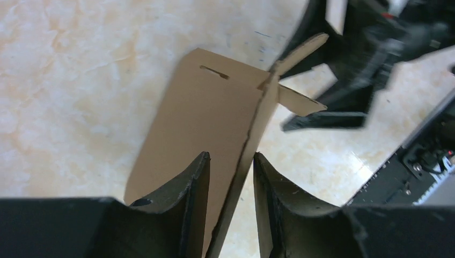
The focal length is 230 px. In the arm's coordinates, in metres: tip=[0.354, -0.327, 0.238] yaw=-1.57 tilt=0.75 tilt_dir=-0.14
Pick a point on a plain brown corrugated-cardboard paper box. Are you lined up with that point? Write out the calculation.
Plain brown corrugated-cardboard paper box: at (207, 118)
Spot straight below the gripper: (231, 159)
Error right in the picture ≈ -0.011 m
Error up in the picture ≈ 0.015 m
Picture right, in the arm's axes = (cos(yaw), sin(yaw)) = (cos(-1.57), sin(-1.57)) = (0.001, -1.000)
Picture up, in the arm's axes = (-sin(yaw), cos(yaw)) = (1.000, 0.001)
Move = error right × picture right + error up × picture up = -0.011 × (0.001, -1.000) + 0.015 × (1.000, 0.001) = (0.015, 0.011) m
Target = tip + move = (0.354, -0.327) + (0.015, 0.011) = (0.369, -0.316) m
Distance to move = √(0.015² + 0.011²) = 0.019 m
Lined up (within 0.02 m)? 0.019 < 0.02, so yes
